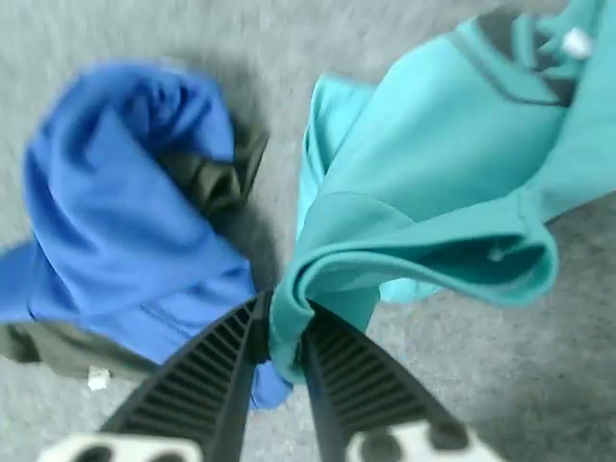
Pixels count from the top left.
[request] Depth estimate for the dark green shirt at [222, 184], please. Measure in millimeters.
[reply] About 269 mm.
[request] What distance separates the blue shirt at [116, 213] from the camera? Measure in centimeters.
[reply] About 23 cm.
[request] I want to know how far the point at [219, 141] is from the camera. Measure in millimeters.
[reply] About 261 mm.
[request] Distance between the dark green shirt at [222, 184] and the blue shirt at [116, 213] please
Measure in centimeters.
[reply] About 6 cm.
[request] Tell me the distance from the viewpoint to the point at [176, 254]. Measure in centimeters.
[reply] About 23 cm.
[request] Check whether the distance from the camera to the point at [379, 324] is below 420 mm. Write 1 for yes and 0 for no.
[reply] 1
